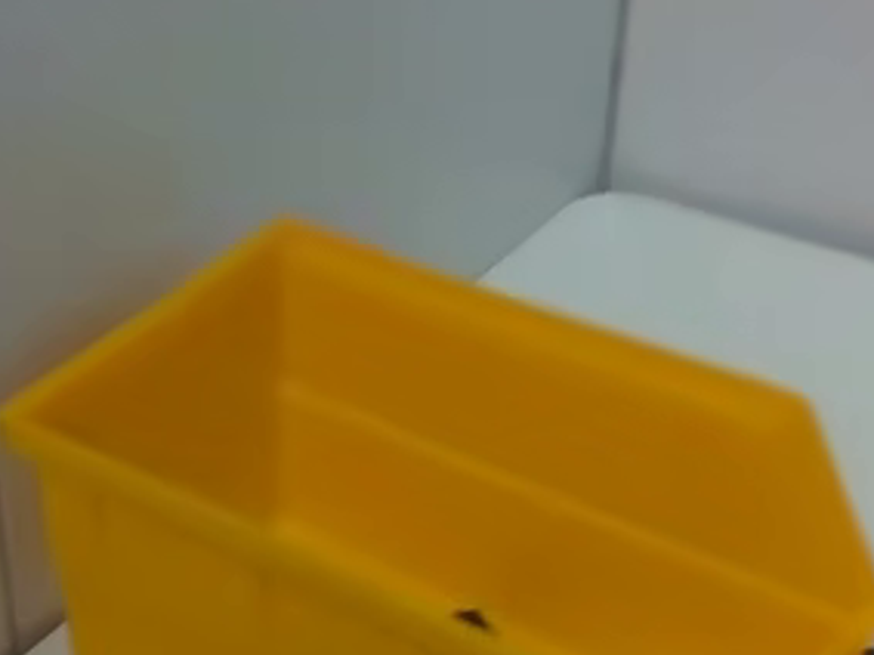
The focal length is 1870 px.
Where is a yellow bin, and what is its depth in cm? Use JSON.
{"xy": [381, 508], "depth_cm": 63.7}
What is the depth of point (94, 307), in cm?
60.3
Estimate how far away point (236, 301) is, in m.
0.604
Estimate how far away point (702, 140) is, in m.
0.841
